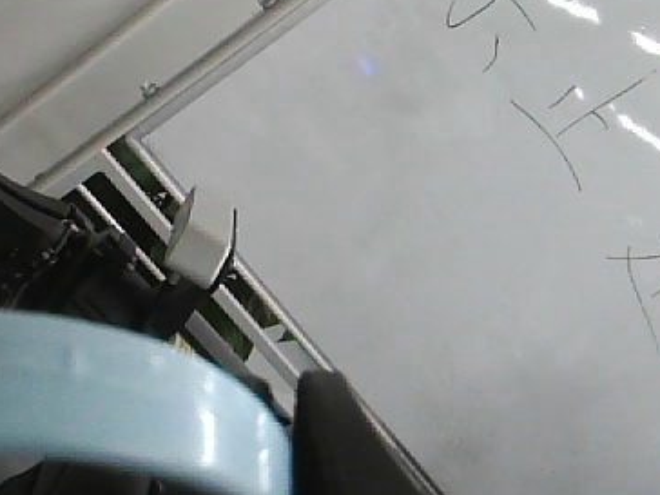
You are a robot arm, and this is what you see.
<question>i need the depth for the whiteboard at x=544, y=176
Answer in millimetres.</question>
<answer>1292 millimetres.</answer>
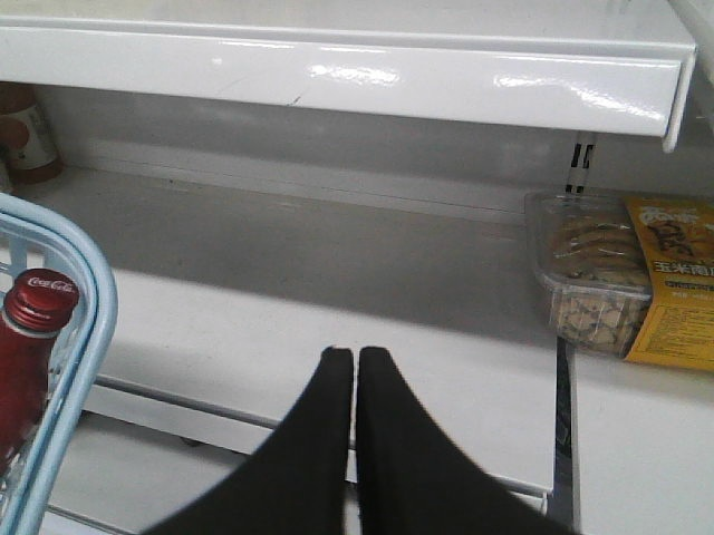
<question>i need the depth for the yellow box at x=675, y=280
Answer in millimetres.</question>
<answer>424 millimetres.</answer>
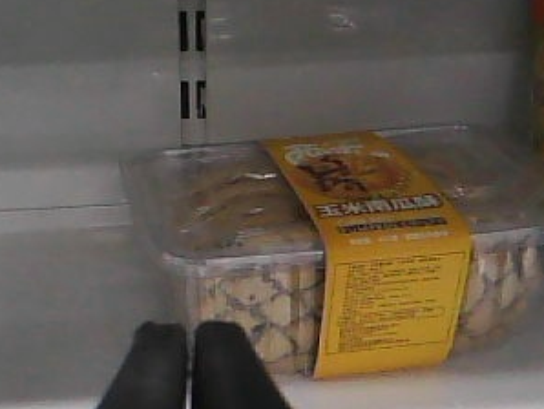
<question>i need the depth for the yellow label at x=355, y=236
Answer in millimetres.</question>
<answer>449 millimetres.</answer>
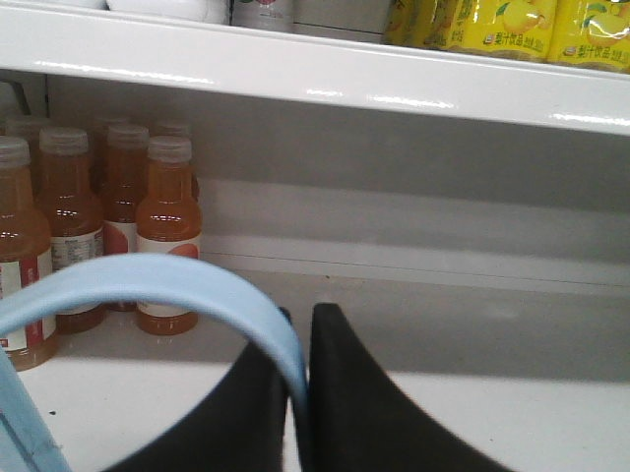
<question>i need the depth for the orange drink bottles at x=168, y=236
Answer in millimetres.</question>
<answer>460 millimetres.</answer>
